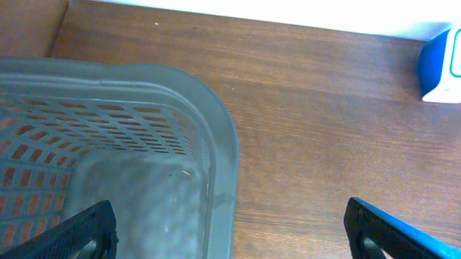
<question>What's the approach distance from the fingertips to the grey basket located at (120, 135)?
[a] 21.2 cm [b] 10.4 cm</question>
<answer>a</answer>
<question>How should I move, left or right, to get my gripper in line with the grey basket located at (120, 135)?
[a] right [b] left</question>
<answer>b</answer>
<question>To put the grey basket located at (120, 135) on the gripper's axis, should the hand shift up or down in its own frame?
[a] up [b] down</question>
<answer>b</answer>
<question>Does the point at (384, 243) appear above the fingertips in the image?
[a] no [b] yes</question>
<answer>a</answer>
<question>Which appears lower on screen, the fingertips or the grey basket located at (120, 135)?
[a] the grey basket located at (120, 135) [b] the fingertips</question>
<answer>b</answer>
